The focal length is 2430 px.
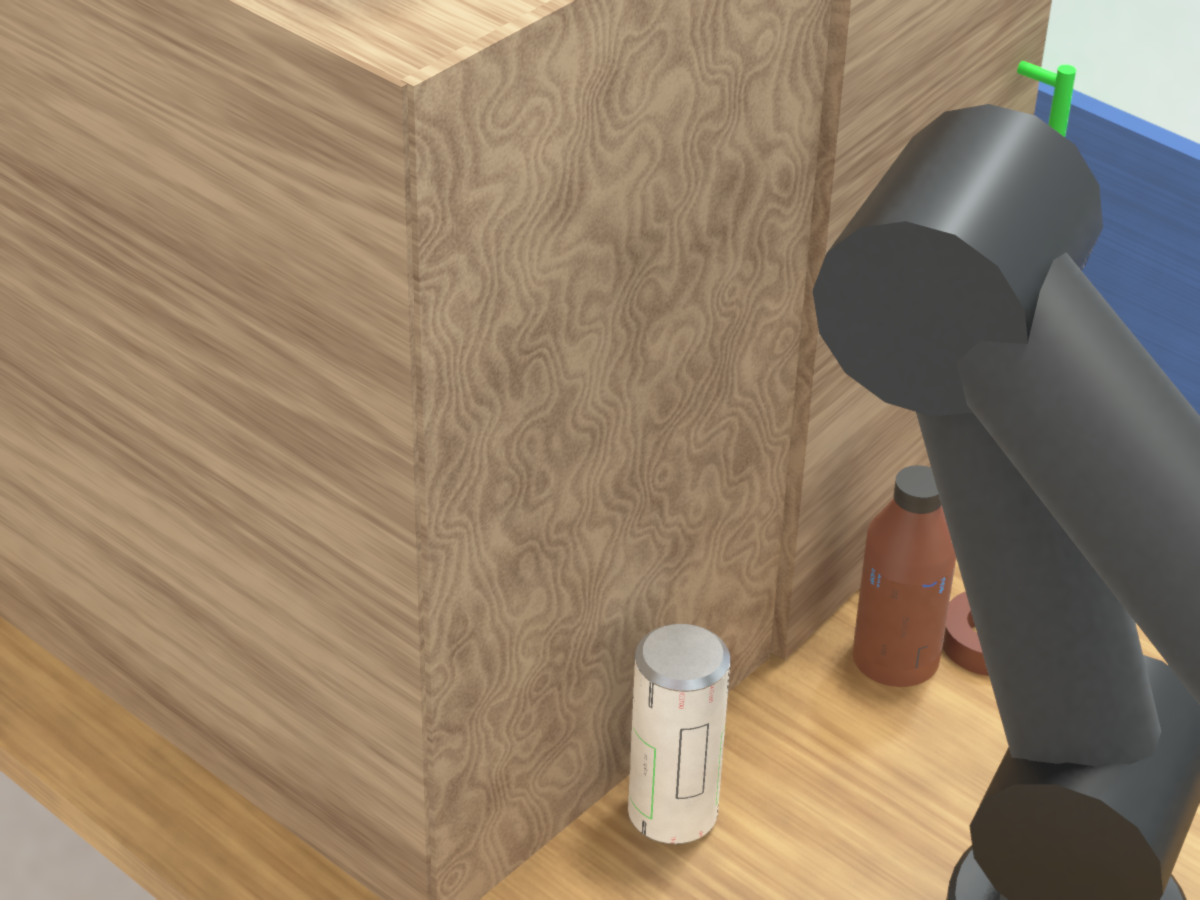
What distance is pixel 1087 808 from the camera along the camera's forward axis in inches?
48.06

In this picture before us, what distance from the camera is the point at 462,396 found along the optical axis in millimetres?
1147

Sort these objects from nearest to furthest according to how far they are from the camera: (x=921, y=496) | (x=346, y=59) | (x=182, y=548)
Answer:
(x=346, y=59) < (x=182, y=548) < (x=921, y=496)

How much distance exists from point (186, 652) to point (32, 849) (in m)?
0.972

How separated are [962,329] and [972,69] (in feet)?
1.174

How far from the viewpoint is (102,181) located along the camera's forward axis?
121.7 centimetres

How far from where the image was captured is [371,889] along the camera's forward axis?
1.387 metres

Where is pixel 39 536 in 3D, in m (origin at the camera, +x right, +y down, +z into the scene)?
(-0.337, 0.052, 1.461)

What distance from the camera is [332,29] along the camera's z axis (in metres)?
1.054

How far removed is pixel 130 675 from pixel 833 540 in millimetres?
440

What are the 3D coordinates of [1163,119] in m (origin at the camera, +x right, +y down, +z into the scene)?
(0.779, -0.457, 3.358)

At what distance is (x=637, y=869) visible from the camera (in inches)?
55.33

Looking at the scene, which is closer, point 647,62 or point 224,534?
point 647,62

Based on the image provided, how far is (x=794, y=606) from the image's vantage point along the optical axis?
4.968 feet

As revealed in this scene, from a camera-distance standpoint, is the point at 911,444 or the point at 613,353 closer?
the point at 613,353

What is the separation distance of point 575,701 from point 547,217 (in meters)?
0.342

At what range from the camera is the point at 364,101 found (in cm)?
104.0
